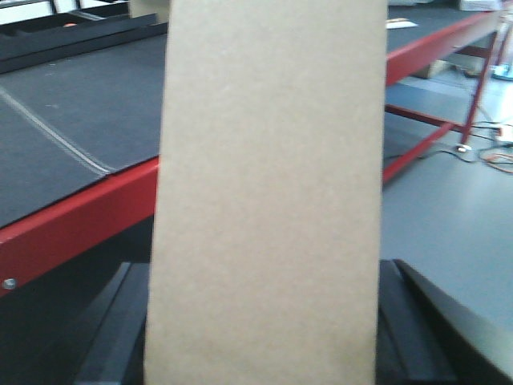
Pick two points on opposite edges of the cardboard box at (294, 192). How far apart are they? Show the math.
Actual span: about 4.8 cm
Endpoints: (157, 188), (381, 196)
Apparent span = sqrt((381 - 157)^2 + (196 - 188)^2) = 224 px
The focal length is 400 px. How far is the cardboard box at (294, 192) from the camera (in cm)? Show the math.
Distance from the camera = focal length * actual span / apparent span = 400 * 4.8 / 224 = 8.6 cm
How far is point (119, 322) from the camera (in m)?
0.09
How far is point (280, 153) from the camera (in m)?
0.09
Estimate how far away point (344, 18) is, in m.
0.09
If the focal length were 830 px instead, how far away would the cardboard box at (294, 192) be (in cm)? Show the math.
Distance from the camera = focal length * actual span / apparent span = 830 * 4.8 / 224 = 17.8 cm
